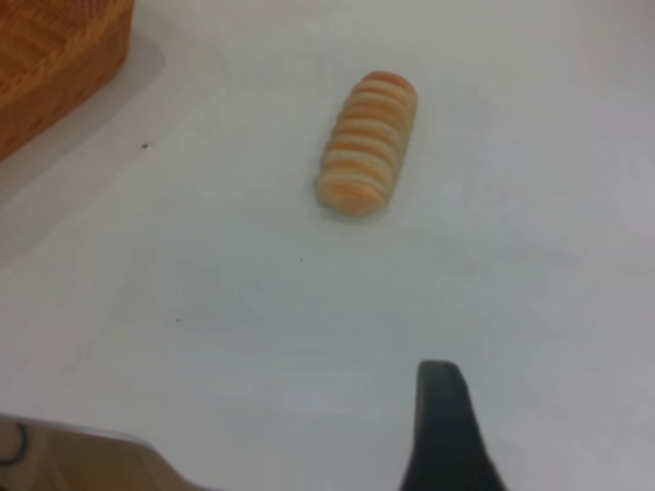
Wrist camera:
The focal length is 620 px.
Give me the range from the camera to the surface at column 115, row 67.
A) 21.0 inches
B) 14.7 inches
A
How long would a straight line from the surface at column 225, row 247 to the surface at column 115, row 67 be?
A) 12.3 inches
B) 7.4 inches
B
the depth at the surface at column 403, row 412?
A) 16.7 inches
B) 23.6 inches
A
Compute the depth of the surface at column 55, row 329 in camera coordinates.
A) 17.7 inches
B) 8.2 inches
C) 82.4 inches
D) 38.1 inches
A
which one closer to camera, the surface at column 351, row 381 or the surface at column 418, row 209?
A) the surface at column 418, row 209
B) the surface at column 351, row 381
B
